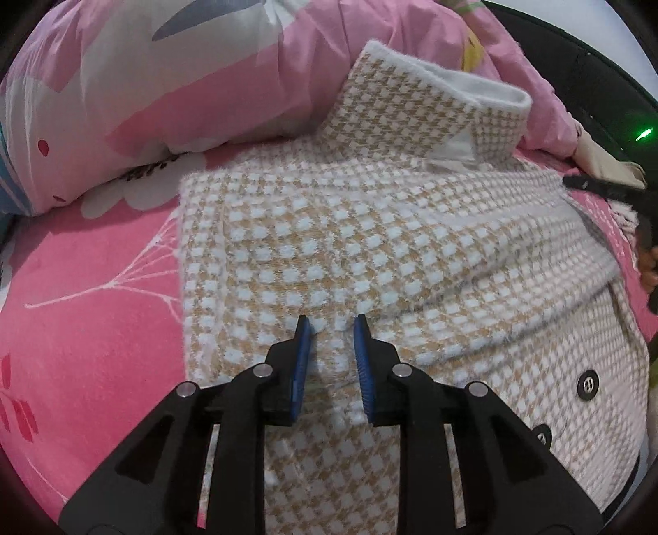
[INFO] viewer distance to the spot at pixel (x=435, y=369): 11.4 centimetres
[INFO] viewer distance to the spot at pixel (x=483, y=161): 23.6 centimetres
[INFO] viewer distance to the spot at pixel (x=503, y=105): 17.6 centimetres
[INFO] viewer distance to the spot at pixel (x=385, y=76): 16.6 centimetres
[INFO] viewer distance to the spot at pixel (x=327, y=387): 11.2 centimetres
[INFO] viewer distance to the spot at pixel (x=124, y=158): 17.6 centimetres
